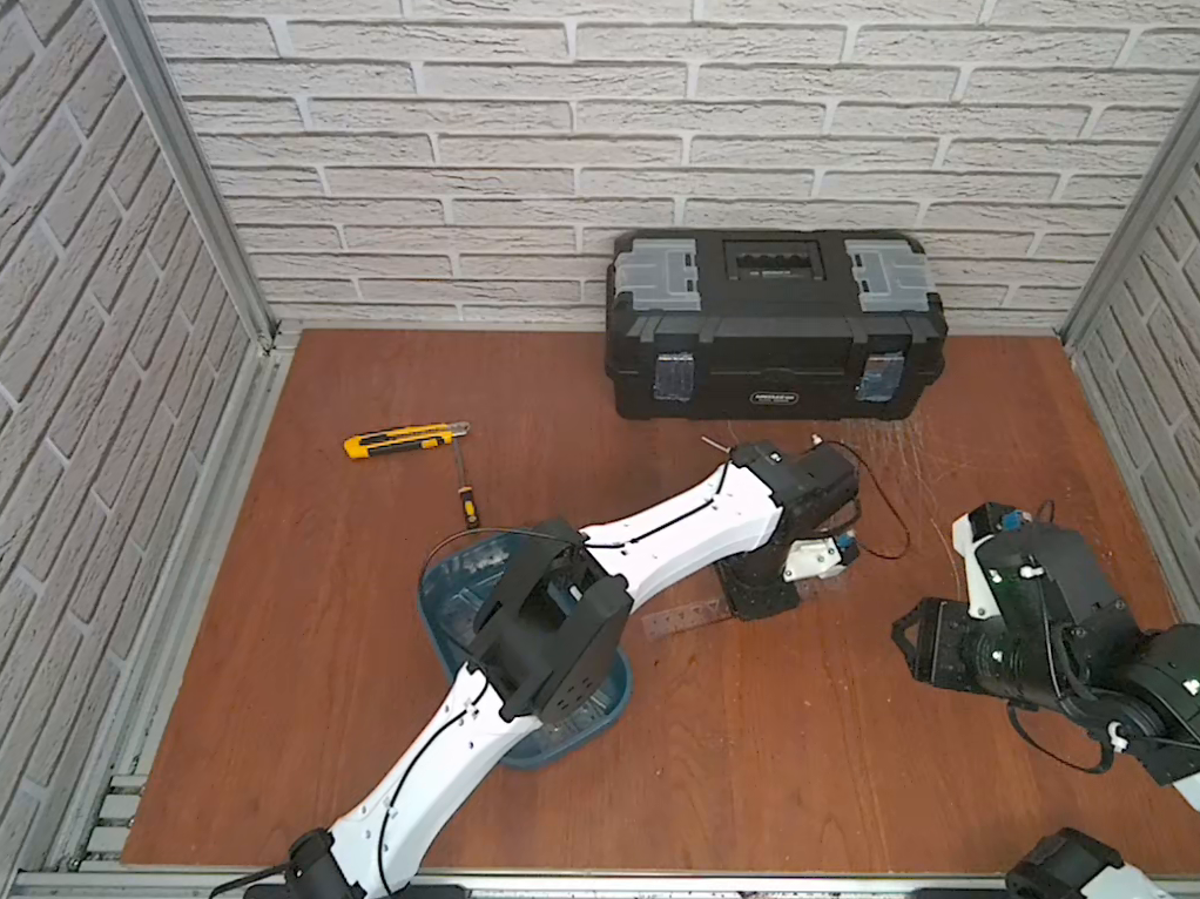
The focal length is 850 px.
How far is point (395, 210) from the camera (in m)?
1.119
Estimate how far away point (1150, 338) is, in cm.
110.0
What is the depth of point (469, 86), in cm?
98.1
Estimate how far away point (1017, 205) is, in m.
1.108
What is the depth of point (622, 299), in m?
1.020
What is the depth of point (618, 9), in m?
0.914
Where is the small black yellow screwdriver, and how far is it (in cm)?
(471, 509), 102.2 cm
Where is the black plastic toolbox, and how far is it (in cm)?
(762, 323), 99.5 cm
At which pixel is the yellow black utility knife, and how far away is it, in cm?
(411, 436), 111.1 cm
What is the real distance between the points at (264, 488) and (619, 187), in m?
0.587
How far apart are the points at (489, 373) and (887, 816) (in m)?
0.723
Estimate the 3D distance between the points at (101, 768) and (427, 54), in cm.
84.4
